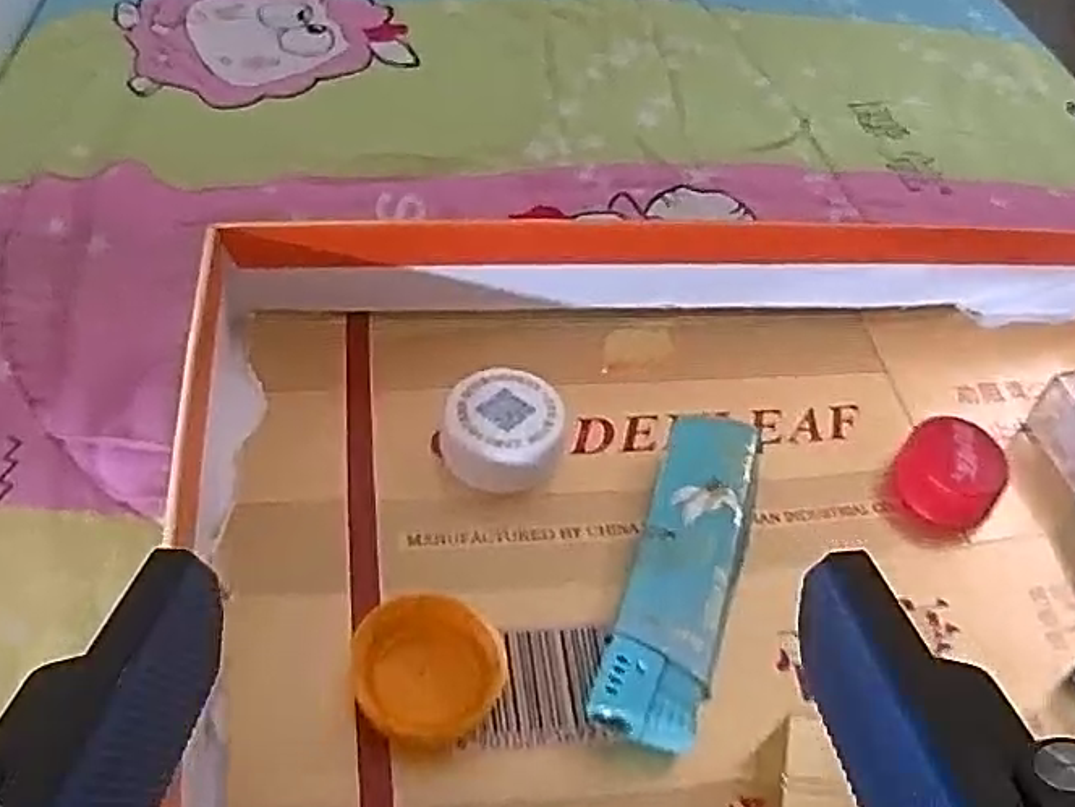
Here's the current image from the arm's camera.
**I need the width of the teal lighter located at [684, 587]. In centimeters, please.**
2.2 cm

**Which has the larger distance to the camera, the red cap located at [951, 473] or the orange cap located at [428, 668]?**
the red cap

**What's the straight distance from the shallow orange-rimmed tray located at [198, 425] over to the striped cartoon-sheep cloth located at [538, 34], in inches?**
9.7 in

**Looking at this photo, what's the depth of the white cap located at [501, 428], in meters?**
0.230 m

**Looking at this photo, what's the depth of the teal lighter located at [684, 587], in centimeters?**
20.1 cm

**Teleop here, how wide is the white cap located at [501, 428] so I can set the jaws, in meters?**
0.030 m

